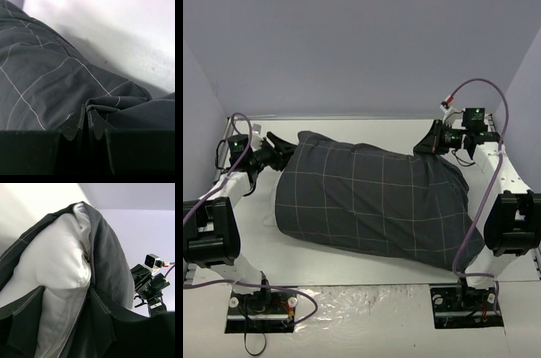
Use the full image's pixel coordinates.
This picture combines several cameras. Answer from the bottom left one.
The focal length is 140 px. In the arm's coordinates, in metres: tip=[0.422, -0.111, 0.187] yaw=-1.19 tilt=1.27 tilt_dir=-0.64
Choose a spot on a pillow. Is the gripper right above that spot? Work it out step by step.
Pillow: pixel (55, 263)
Spot straight below the gripper: (67, 288)
Gap right in the picture ≈ -0.011 m
Gap up in the picture ≈ 0.030 m
Picture right, in the arm's axes = (cos(yaw), sin(yaw)) = (cos(-1.19), sin(-1.19)) = (0.372, -0.928)
Picture up, in the arm's axes = (-sin(yaw), cos(yaw)) = (0.928, 0.372)
Move = gap right * picture right + gap up * picture up = -0.011 * (0.372, -0.928) + 0.030 * (0.928, 0.372) = (0.024, 0.021) m
New position = tip + move = (0.422, -0.111) + (0.024, 0.021) = (0.446, -0.090) m
Distance to move = sqrt(0.024^2 + 0.021^2) = 0.032 m
Lined up (within 0.02 m)? 0.032 >= 0.02, so no
